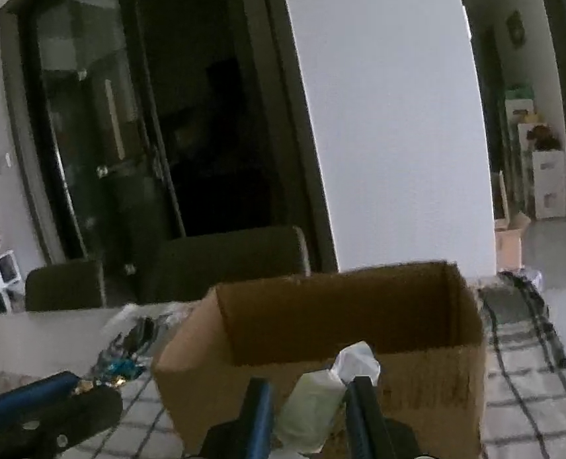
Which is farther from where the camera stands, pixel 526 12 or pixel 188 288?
pixel 526 12

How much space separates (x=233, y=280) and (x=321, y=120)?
75.9cm

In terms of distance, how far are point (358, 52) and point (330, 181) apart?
46.4 cm

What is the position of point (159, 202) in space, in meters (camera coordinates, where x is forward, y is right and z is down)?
(1.778, -0.556, -0.130)

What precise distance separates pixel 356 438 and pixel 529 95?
4.131 m

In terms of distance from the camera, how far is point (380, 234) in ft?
4.642

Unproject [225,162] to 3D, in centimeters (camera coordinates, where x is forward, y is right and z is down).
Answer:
(170.1, -24.4, -28.4)

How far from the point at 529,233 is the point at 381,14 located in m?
2.225

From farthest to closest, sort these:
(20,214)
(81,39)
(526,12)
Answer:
(526,12) → (20,214) → (81,39)

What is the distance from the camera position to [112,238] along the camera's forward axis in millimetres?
1928

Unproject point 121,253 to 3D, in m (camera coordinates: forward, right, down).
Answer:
(1.938, -0.809, 0.106)

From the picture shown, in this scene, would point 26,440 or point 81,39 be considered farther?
point 81,39

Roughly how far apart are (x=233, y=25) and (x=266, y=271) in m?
1.200

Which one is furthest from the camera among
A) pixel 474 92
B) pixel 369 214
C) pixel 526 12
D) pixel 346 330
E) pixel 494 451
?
pixel 526 12

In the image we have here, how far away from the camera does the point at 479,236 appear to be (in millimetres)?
1320

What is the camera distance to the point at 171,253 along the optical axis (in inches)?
34.98

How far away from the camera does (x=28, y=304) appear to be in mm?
1017

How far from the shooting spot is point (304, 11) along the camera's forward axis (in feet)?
4.161

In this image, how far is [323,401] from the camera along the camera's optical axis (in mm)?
113

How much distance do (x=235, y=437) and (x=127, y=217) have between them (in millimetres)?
1922

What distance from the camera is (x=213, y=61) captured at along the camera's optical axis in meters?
1.593

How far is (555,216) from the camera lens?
9.462 feet

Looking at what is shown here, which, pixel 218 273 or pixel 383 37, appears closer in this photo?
pixel 218 273
